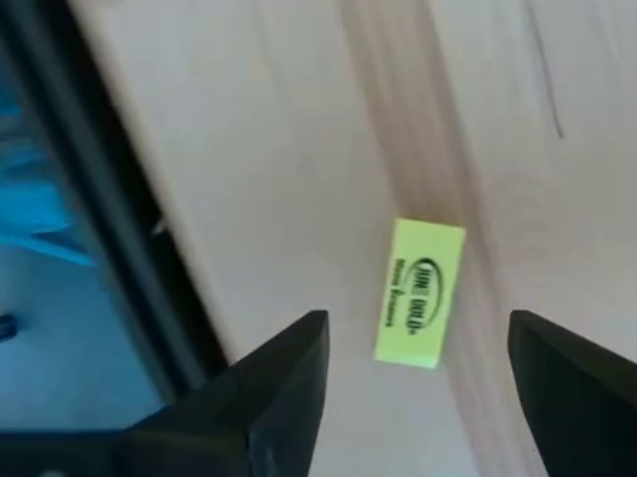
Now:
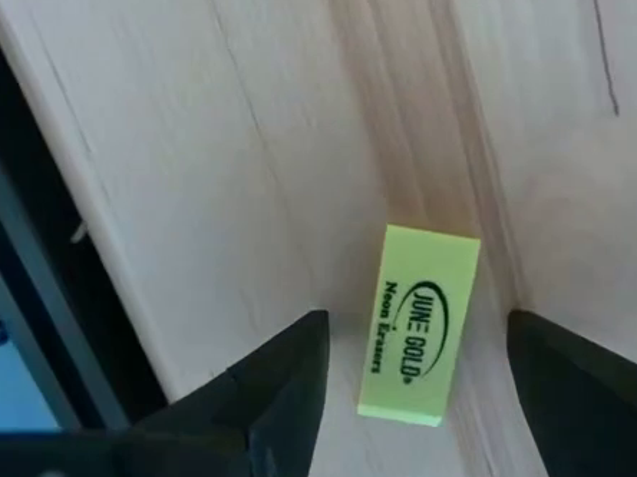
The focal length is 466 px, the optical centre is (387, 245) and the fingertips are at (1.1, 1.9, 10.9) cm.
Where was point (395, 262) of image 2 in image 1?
[402, 245]
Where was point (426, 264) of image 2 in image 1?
[426, 245]
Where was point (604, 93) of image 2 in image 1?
[551, 121]
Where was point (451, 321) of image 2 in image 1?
[445, 287]
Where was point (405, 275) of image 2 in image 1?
[410, 254]
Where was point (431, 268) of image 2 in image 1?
[429, 249]
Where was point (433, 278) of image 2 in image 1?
[431, 256]
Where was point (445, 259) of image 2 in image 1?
[439, 242]
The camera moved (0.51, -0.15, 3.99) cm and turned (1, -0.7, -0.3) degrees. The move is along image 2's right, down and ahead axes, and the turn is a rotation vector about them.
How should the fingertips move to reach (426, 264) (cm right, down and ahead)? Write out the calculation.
In image 1: (426, 245)
Lens distortion: small
With the camera's turn undone = (426, 245) rotated by (-1, 0.7, 0.3) degrees = (432, 253)
Disparity in y = 253 - 264 = -11 px
Pixels from centre = 253 - 245 = 8 px
Depth = (focal length * move down - pixels from centre * move ahead) / disparity = (466 * (-0.15) - 8 * 3.99) / (-11) = (-69.9 - 31.92) / (-11) = -101.82 / (-11) = 9.3 cm
Right of the camera = (x - centre x) * depth / focal length = (426 - 387) * 9.3 / 466 = 0.8 cm
Down from the camera = (y - centre y) * depth / focal length = (264 - 245) * 9.3 / 466 = 0.4 cm
Offset = (right, down, depth) - fingertips = (0.8, 0.4, 9.3) - (1.1, 1.9, 10.9) = (-0.3, -1.5, -1.6) cm
Between the fingers? no
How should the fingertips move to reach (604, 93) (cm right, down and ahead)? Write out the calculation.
In image 1: (551, 121)
Lens distortion: small
With the camera's turn undone = (551, 121) rotated by (-1, 0.7, 0.3) degrees = (557, 130)
Disparity in x = 557 - 604 = -47 px
Pixels from centre = 557 - 387 = 170 px
Depth = (focal length * move right - pixels from centre * move ahead) / disparity = (466 * 0.51 - 170 * 3.99) / (-47) = (237.66 - 678.3) / (-47) = -440.64 / (-47) = 9.4 cm
Right of the camera = (x - centre x) * depth / focal length = (604 - 387) * 9.4 / 466 = 4.4 cm
Down from the camera = (y - centre y) * depth / focal length = (93 - 245) * 9.4 / 466 = -3.1 cm
Offset = (right, down, depth) - fingertips = (4.4, -3.1, 9.4) - (1.1, 1.9, 10.9) = (3.3, -5.0, -1.5) cm
Between the fingers? no
